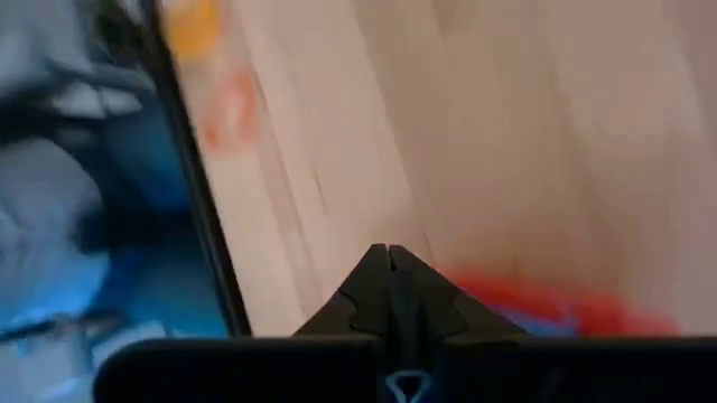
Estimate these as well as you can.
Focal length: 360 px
the point at (396, 162) camera distance:
23.3 cm
the point at (225, 254) farther than the point at (304, 148) by:
6.4 cm
the point at (313, 218) depth estimate:
27.3 cm
farther target (the point at (323, 120), the point at (178, 187)):
The point at (178, 187)
the point at (143, 33) camera distance:
32.7 cm
the point at (178, 187) to the point at (225, 254) straight line:
8.1 cm
